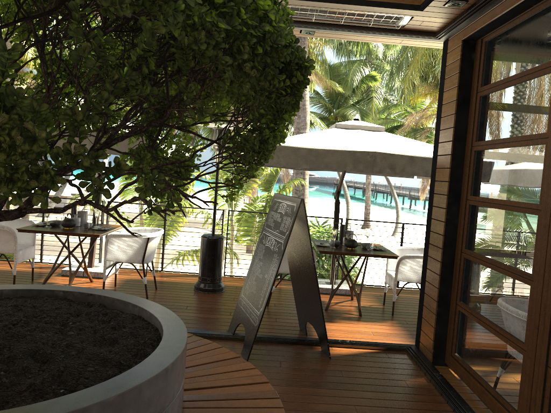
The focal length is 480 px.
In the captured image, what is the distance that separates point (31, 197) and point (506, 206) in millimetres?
3017

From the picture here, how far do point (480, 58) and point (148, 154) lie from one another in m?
3.62

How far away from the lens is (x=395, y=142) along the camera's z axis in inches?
204

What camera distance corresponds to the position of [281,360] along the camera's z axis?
408 centimetres

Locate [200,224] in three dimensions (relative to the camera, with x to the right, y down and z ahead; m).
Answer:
(-4.74, 1.72, 30.32)

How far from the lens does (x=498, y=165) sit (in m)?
3.57

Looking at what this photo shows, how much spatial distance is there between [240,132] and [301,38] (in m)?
12.3

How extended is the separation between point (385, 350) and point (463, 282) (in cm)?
102

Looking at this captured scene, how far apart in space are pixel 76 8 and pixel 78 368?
4.47ft

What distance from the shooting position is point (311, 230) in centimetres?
1170

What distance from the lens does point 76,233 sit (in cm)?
533

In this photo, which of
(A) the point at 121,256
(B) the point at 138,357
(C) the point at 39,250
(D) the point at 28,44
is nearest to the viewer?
(B) the point at 138,357

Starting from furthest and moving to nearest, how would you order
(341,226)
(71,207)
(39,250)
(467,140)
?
(39,250) → (341,226) → (467,140) → (71,207)

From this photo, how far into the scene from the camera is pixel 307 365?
13.2 feet

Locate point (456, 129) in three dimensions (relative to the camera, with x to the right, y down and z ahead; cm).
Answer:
(156, -58, 411)

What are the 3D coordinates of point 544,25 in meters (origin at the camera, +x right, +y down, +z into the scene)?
(1.75, -1.12, 3.11)

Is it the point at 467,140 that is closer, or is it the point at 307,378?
the point at 307,378

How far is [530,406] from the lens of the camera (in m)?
2.90

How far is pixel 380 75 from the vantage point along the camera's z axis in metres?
33.2

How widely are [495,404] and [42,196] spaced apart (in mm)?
3378

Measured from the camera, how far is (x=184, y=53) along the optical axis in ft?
3.63

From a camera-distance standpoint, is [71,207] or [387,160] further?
[387,160]

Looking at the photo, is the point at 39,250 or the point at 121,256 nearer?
the point at 121,256
